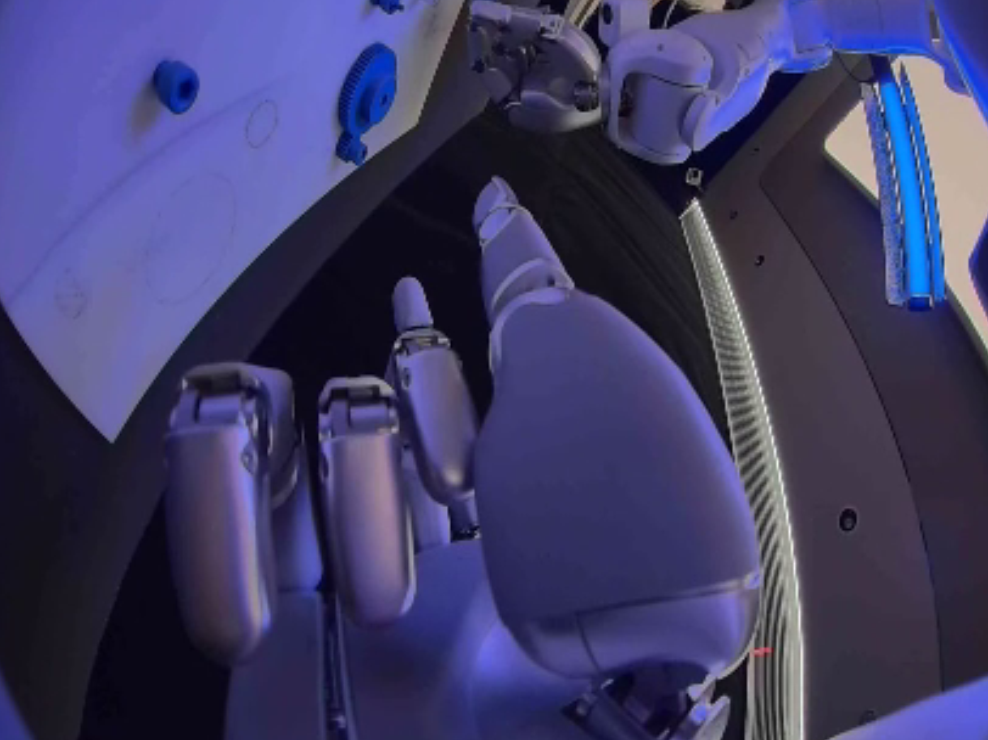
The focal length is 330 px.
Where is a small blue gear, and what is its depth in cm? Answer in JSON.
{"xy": [371, 88], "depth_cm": 20.3}
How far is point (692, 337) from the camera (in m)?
1.664
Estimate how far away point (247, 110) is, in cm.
11.9
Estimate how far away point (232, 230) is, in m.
0.155
